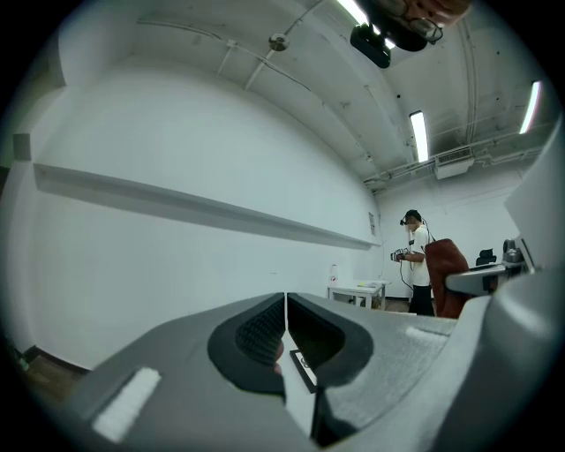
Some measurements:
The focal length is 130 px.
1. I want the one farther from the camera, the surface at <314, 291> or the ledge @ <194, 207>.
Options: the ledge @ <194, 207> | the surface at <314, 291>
the surface at <314, 291>
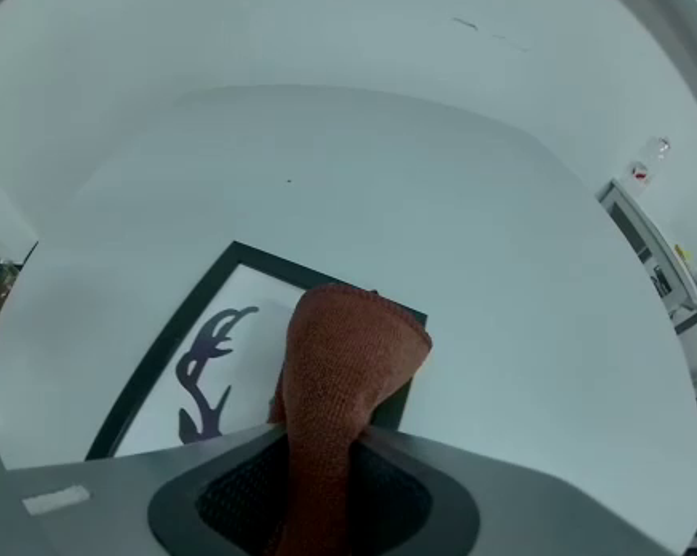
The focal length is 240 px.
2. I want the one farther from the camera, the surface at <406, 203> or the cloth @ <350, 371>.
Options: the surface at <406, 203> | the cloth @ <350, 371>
the surface at <406, 203>
